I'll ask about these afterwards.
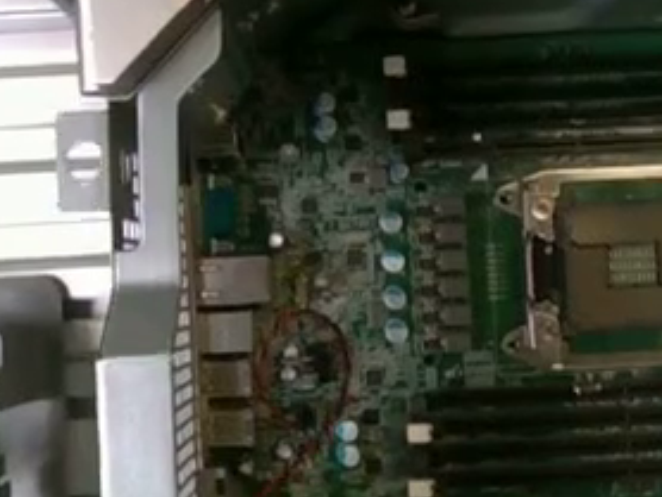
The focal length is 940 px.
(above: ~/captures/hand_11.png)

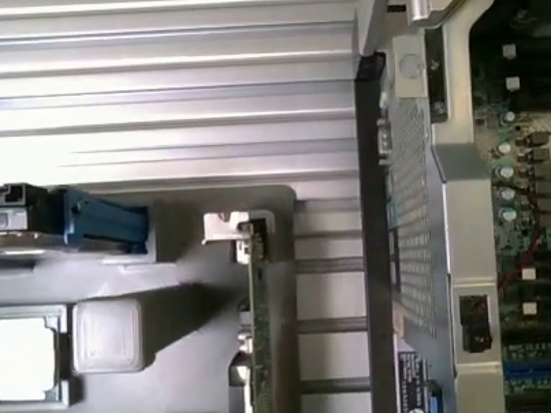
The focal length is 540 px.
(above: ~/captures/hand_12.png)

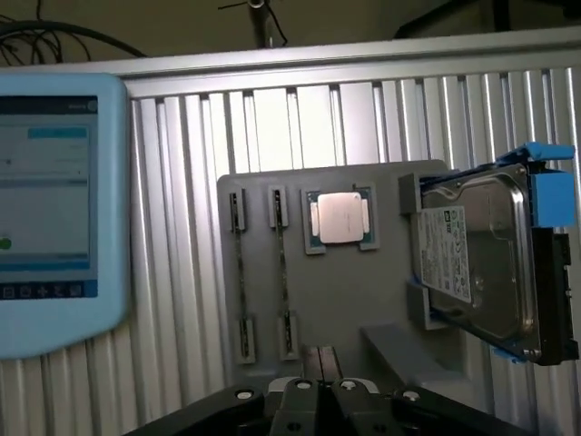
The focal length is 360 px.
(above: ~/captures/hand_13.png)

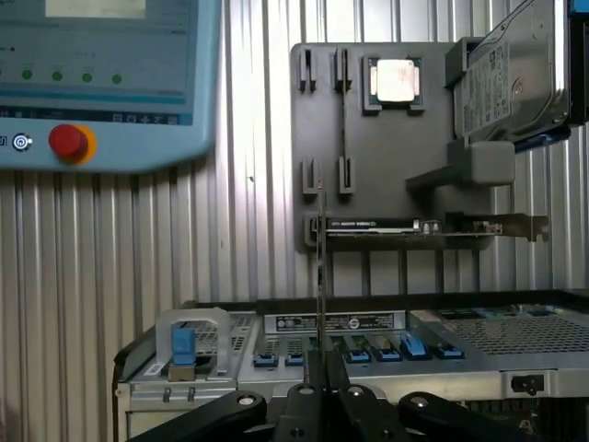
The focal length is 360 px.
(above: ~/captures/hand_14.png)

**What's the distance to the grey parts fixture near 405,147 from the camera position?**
0.377 m.

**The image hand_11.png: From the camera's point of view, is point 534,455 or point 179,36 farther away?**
point 534,455

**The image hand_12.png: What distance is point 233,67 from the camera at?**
0.374 m or so.

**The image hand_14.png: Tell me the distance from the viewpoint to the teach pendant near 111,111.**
Around 0.344 m.

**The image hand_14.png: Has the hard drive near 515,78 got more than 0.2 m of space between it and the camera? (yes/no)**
yes

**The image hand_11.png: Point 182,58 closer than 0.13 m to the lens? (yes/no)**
no

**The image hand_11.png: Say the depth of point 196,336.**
0.332 m from the camera.

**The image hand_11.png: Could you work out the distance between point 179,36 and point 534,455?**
Around 0.215 m.

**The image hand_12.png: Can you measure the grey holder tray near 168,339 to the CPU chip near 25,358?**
The distance is about 0.139 m.

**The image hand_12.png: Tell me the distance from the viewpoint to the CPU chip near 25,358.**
Looks like 0.342 m.

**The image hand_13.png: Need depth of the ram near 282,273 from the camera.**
I'd estimate 0.317 m.

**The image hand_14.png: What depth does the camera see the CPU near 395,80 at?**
About 0.364 m from the camera.

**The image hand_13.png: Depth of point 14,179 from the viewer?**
About 0.287 m.

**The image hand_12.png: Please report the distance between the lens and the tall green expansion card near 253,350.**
It's 0.270 m away.

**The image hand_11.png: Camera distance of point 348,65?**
Close to 0.366 m.

